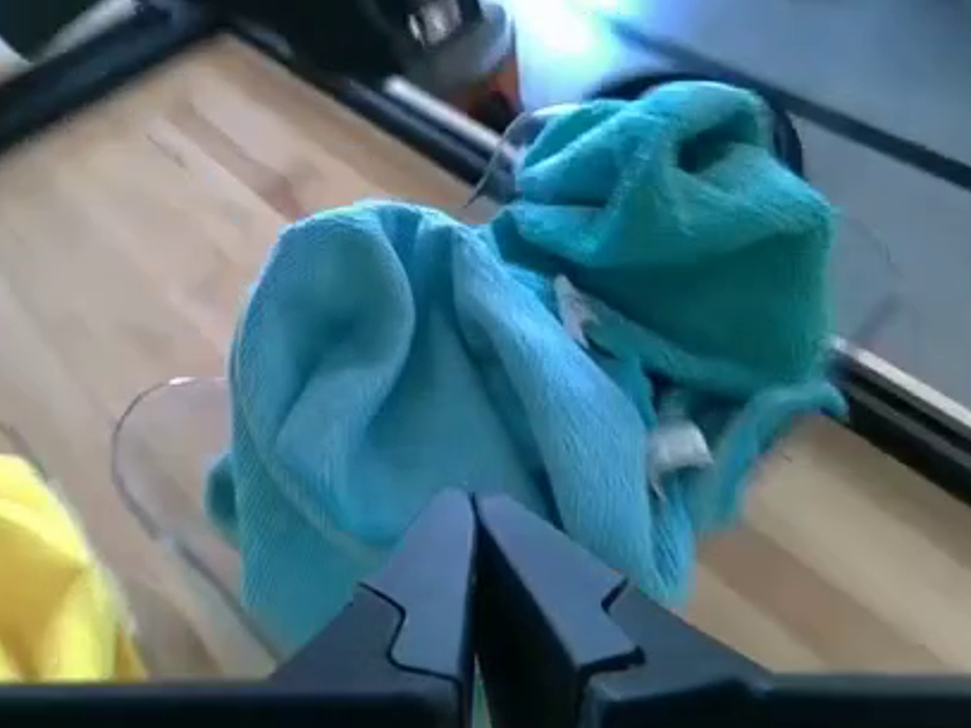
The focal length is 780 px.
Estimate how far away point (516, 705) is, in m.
0.08
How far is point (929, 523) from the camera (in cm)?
31.8
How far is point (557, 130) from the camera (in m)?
0.30
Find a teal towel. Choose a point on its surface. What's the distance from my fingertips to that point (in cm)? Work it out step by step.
Where the fingertips would meet: pixel (476, 522), depth ≈ 10.9 cm
Teal towel: pixel (421, 385), depth ≈ 26.0 cm
Forward = object depth − fingertip depth = 26.0 − 10.9 = 15.1 cm
Right of the fingertips ≈ -0.4 cm
Down from the fingertips ≈ -2.0 cm
Straight-line distance = √(forward² + right² + down²) = √(15.1² + (-0.4)² + (-2.0)²) = 15.2 cm
